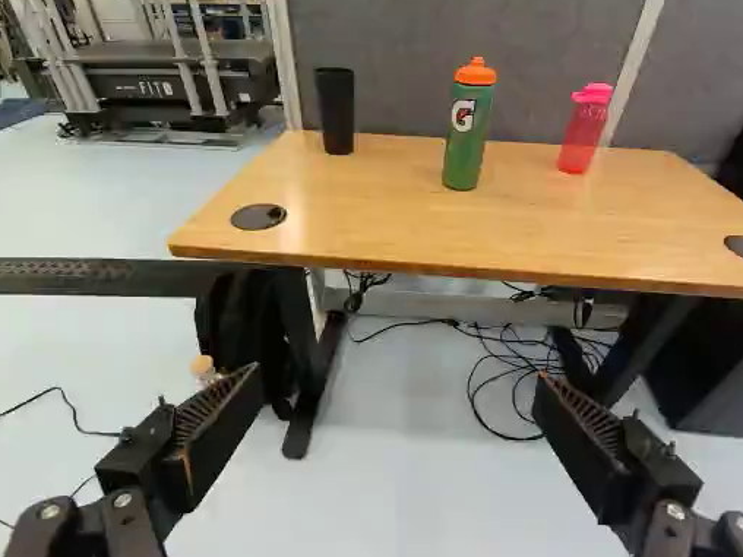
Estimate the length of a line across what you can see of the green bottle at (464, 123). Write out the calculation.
Real size ≈ 6.9 cm
Opposite edges: (449, 121), (488, 127)
Size in the image = √((488 - 449)² + (127 - 121)²) = 39 px
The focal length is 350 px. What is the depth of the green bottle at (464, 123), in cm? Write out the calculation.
Distance = focal length · real size / size in the image = 350 · 6.9 / 39 = 61.9 cm
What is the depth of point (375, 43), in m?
0.83
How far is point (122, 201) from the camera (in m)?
2.03
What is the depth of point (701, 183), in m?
0.75
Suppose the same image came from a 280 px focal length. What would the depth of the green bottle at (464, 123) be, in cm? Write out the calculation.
Distance = focal length · real size / size in the image = 280 · 6.9 / 39 = 49.5 cm
